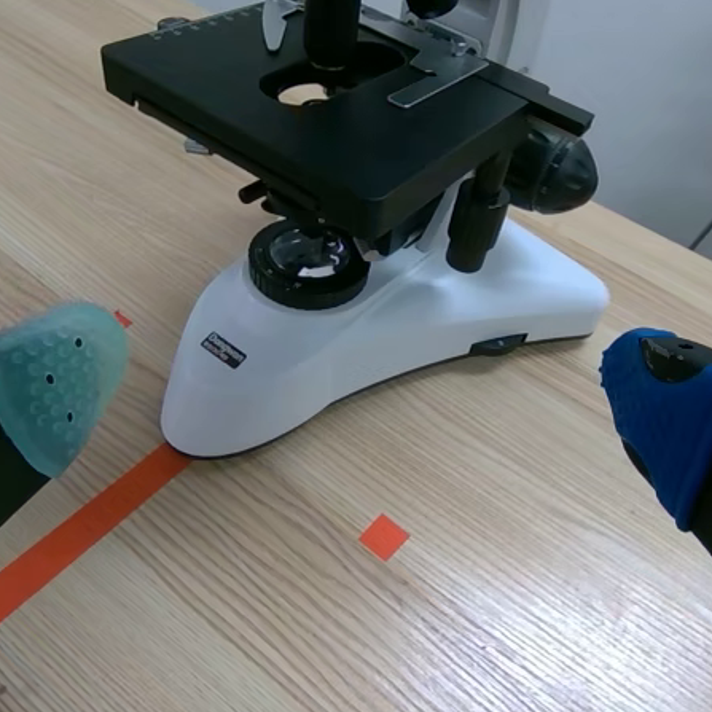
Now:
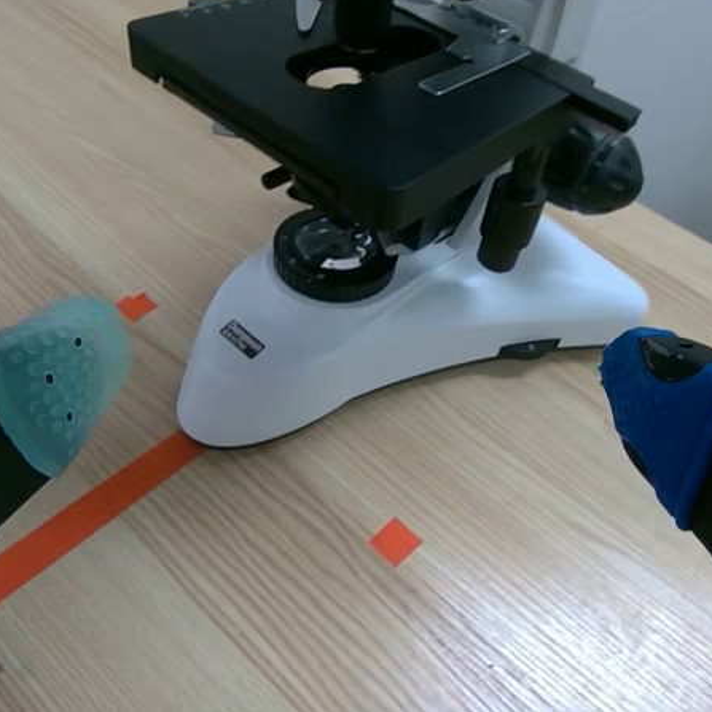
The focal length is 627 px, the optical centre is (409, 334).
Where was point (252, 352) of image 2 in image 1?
[234, 362]
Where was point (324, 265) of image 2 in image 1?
[300, 274]
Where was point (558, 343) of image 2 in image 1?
[525, 338]
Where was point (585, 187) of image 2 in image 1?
[544, 188]
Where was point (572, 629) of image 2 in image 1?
[557, 607]
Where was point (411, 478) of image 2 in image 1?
[395, 475]
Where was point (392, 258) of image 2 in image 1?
[367, 264]
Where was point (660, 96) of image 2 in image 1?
[603, 95]
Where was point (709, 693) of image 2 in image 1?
[686, 656]
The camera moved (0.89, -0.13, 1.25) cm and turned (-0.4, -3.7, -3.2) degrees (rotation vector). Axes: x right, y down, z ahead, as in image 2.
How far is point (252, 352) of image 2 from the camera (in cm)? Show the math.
Match in image 1: (234, 362)
Lens distortion: small
With the camera's turn undone = (234, 362) rotated by (0.4, 3.7, 3.2) degrees = (276, 349)
Disparity in x = 276 − 252 = 24 px
Pixels from centre = 276 − 409 = -133 px
Depth = (focal length × move right − pixels from centre × move ahead) ÷ disparity = (627 × 0.89 − (-133) × 1.25) ÷ 24 = (558.03 − (-166.25)) ÷ 24 = 724.28 ÷ 24 = 30.2 cm
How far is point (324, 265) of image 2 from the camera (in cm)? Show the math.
Match in image 1: (300, 274)
Lens distortion: small
With the camera's turn undone = (300, 274) rotated by (0.4, 3.7, 3.2) degrees = (345, 265)
Disparity in x = 345 − 324 = 21 px
Pixels from centre = 345 − 409 = -64 px
Depth = (focal length × move right − pixels from centre × move ahead) ÷ disparity = (627 × 0.89 − (-64) × 1.25) ÷ 21 = (558.03 − (-80)) ÷ 21 = 638.03 ÷ 21 = 30.4 cm
